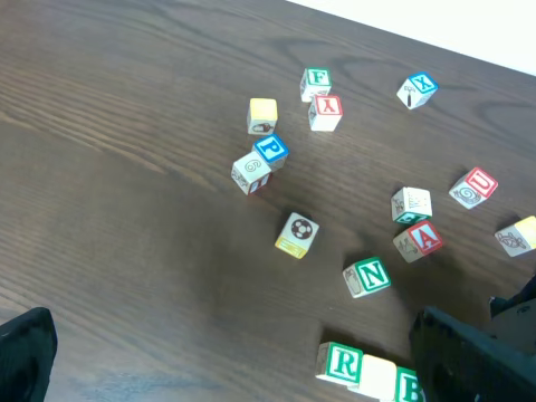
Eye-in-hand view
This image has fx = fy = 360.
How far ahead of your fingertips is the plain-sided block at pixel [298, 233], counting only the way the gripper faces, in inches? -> 9.2 inches.
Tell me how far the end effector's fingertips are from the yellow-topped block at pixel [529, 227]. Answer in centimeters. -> 42.7 centimeters.
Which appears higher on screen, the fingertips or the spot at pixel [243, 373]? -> The fingertips.
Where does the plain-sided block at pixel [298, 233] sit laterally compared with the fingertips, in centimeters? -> Right: 6.7 centimeters.
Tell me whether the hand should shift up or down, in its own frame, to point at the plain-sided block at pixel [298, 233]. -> Down.
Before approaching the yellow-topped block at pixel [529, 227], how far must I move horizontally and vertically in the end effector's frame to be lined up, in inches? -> Right: 12.5 inches, down: 4.7 inches.
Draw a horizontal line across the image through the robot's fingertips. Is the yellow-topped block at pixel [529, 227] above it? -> Yes.
